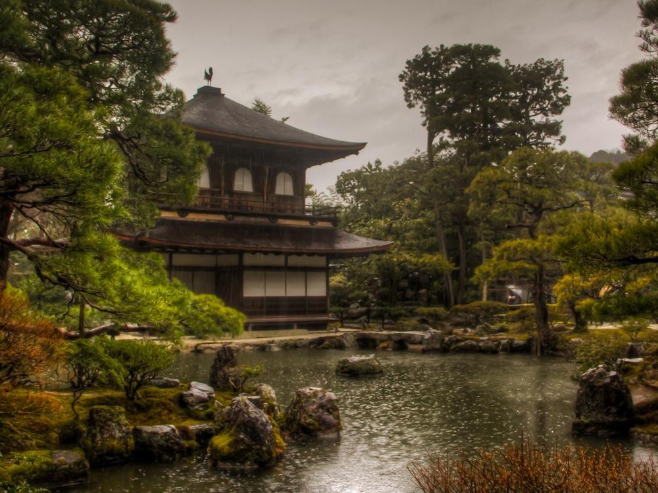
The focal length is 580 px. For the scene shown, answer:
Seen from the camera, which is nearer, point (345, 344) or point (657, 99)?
point (657, 99)

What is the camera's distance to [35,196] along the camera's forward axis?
64.8 feet

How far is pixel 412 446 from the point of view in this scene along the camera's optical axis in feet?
30.7

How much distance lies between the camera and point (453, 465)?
6.52 m

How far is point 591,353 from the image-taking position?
12.3 metres

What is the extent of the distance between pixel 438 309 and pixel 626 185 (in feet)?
72.0

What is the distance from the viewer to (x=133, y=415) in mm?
9158

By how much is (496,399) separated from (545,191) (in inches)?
416

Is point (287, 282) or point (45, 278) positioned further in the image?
point (287, 282)

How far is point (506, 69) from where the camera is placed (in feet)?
109

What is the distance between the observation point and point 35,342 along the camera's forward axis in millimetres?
6988

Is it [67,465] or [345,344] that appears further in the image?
[345,344]

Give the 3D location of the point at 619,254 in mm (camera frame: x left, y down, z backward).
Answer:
(-3696, 105, -7481)

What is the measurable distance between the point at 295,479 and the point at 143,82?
289 inches

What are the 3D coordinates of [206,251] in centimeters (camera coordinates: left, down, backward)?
(512, 21, -2426)

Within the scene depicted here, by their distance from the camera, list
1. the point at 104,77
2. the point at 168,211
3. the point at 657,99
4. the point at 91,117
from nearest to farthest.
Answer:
the point at 91,117
the point at 657,99
the point at 104,77
the point at 168,211

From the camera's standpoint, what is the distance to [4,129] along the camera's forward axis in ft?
18.7

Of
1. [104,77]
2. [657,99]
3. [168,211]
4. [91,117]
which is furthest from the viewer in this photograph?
[168,211]

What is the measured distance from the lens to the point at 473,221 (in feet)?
110

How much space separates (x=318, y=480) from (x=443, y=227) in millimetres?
27747

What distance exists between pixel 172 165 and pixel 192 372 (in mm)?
7264

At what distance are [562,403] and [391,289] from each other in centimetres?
1858

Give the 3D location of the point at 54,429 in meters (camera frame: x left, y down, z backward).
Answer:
(3.82, 2.55, -8.06)
